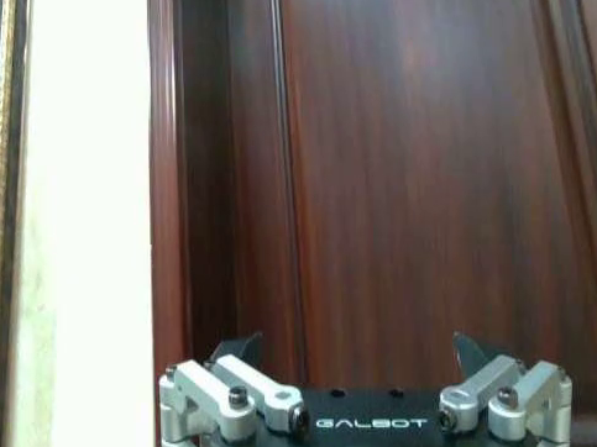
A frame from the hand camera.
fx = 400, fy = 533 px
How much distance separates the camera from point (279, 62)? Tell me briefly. Looks like 69.2cm.
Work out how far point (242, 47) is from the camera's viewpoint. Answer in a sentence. Point (242, 47) sits about 75.6cm away.
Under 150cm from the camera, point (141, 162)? Yes
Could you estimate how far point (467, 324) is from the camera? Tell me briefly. Close to 45.9cm.
